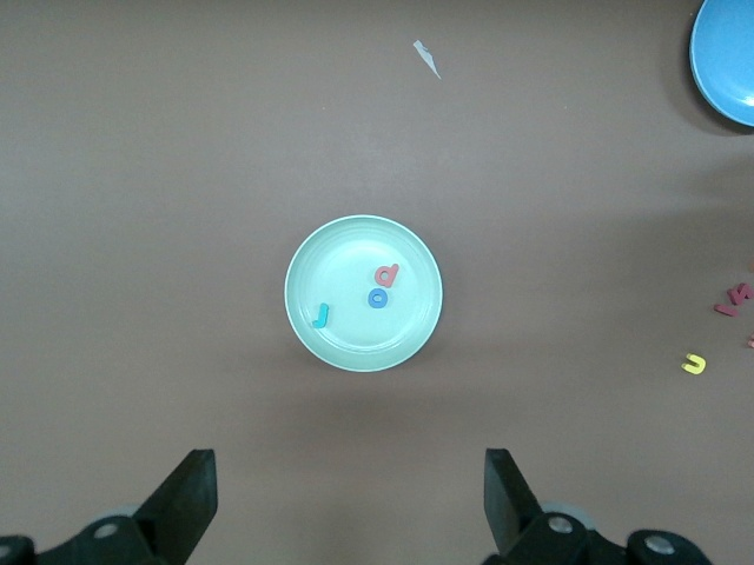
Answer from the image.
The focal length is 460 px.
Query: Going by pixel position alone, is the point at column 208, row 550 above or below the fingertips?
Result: In the picture, the point at column 208, row 550 is below the fingertips.
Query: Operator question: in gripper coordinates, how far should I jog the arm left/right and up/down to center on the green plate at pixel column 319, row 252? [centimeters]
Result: Aligning the claw with the green plate at pixel column 319, row 252 in the gripper's frame takes 6.7 centimetres left and 7.0 centimetres up.
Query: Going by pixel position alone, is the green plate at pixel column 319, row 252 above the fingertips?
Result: Yes.
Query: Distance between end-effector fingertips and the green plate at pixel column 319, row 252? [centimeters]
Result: The fingertips are 43.4 centimetres from the green plate at pixel column 319, row 252.
